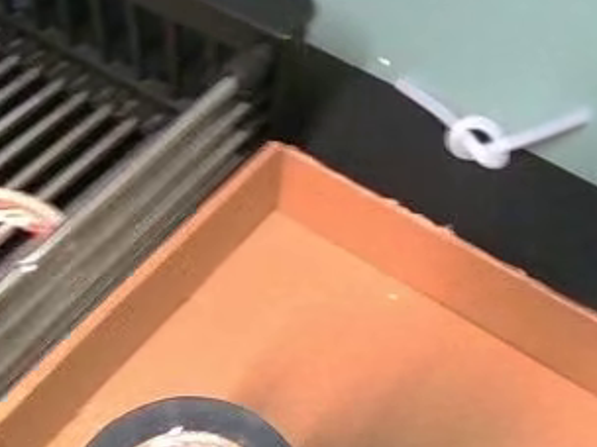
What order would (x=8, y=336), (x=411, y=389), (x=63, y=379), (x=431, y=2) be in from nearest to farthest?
(x=8, y=336) < (x=63, y=379) < (x=411, y=389) < (x=431, y=2)

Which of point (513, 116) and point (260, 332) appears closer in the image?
point (260, 332)

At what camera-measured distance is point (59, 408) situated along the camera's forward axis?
26.8 cm

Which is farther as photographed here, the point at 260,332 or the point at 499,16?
the point at 499,16

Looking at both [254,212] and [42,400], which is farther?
[254,212]

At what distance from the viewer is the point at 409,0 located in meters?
0.375

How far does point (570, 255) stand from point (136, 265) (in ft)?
0.624

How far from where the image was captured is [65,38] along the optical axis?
38.7cm

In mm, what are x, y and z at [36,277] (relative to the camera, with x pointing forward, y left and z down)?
(239, 82, 17)

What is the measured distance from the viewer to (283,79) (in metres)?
0.312

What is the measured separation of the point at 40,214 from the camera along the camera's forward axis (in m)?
0.319

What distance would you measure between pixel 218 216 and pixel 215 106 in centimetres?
4.6

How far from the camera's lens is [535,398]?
30.1 cm

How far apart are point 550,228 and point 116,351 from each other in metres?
0.201

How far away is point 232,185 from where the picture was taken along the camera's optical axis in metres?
0.311

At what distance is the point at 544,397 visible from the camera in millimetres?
302

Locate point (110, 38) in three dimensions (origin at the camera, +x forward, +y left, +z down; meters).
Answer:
(0.376, 0.091, -0.090)

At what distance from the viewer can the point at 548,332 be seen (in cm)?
30.0

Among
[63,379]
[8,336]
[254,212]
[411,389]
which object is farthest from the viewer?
[254,212]

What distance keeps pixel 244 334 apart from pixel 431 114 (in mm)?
162

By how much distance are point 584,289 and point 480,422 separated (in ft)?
0.273

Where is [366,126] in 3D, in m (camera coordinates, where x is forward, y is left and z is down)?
(0.394, -0.034, -0.049)

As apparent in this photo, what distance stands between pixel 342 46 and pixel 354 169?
0.083 metres
